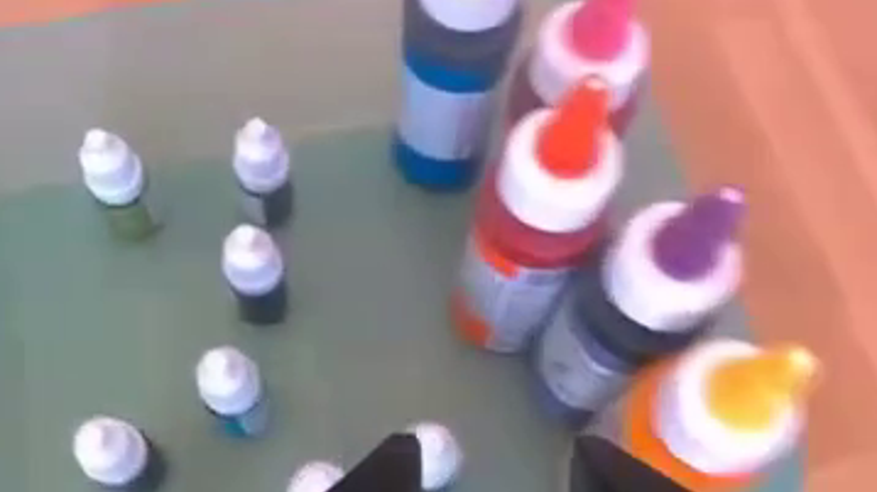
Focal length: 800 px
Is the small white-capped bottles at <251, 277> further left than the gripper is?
yes
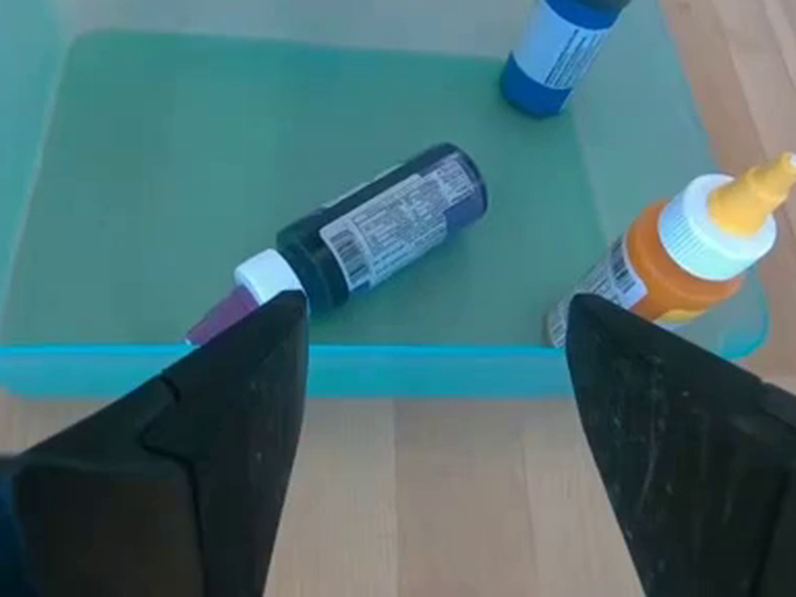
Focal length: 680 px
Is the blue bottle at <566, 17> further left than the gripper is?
no
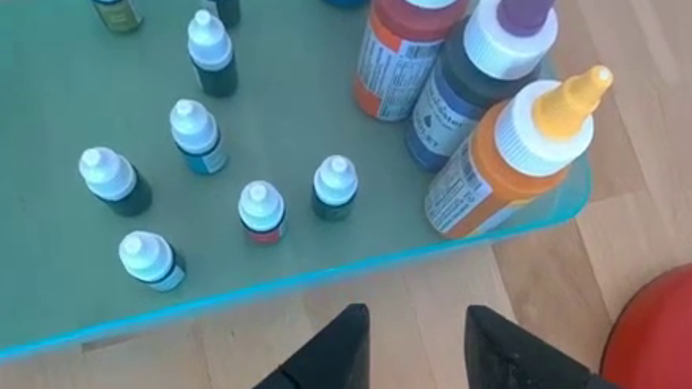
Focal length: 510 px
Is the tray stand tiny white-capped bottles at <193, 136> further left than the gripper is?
yes
